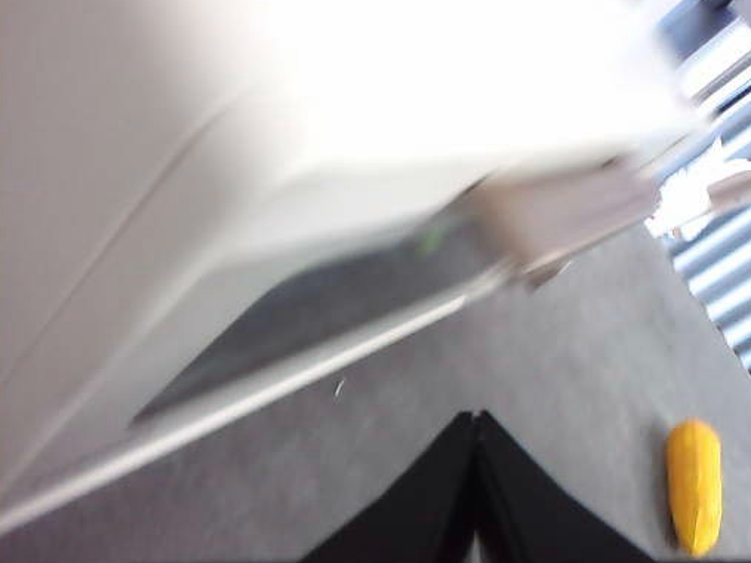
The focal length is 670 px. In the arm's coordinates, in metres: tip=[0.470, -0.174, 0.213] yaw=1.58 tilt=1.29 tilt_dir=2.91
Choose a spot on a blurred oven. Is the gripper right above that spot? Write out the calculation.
Blurred oven: at (359, 163)
Spot straight below the gripper: below the image
Error right in the image ≈ -0.045 m
Error up in the image ≈ 0.027 m
Image right, in the arm's axes = (cos(yaw), sin(yaw)) = (cos(1.58), sin(1.58)) = (-0.009, 1.000)
Image up, in the arm's axes = (-sin(yaw), cos(yaw)) = (-1.000, -0.009)
Move = error right * image right + error up * image up = -0.045 * (-0.009, 1.000) + 0.027 * (-1.000, -0.009) = (-0.027, -0.045) m
Goal = tip + move = (0.470, -0.174) + (-0.027, -0.045) = (0.443, -0.219) m
Distance to move = sqrt((-0.027)^2 + (-0.045)^2) = 0.052 m
Lined up (within 0.02 m)? 0.052 >= 0.02, so no
